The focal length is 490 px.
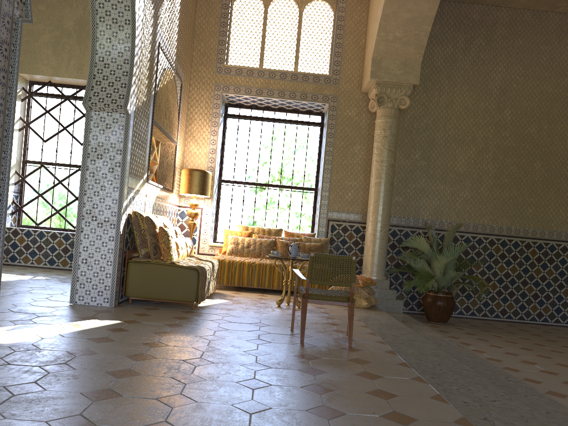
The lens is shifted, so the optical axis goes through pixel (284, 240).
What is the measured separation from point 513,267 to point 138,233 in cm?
986

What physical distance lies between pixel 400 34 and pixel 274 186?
5029 mm

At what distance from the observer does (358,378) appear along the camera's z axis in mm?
5058

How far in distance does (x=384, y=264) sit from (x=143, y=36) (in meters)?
7.41

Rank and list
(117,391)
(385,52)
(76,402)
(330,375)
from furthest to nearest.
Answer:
(385,52)
(330,375)
(117,391)
(76,402)

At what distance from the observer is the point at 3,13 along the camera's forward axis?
4149 millimetres

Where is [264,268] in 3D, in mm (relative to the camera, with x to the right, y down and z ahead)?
(-452, 668, 11589)

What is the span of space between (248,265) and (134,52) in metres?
5.44

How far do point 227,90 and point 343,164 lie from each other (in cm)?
361

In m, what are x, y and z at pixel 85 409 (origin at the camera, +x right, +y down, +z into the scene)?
(-1.45, 1.23, 3.59)

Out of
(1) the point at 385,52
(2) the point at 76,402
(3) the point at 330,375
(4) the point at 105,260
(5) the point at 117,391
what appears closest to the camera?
(2) the point at 76,402

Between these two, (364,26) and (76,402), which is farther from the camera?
(364,26)

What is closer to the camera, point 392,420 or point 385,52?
point 392,420

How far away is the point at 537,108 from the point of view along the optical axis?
1311cm

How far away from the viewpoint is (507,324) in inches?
498

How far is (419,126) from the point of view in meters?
13.0

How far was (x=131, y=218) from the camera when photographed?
28.0 ft

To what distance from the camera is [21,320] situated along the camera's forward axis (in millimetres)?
6327

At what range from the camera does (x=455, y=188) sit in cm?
1306

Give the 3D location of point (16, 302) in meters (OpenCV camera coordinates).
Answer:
(-4.15, 0.96, 7.63)

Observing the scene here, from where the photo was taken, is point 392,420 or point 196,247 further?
point 196,247

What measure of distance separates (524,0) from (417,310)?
8479mm

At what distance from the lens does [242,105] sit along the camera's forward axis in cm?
1382
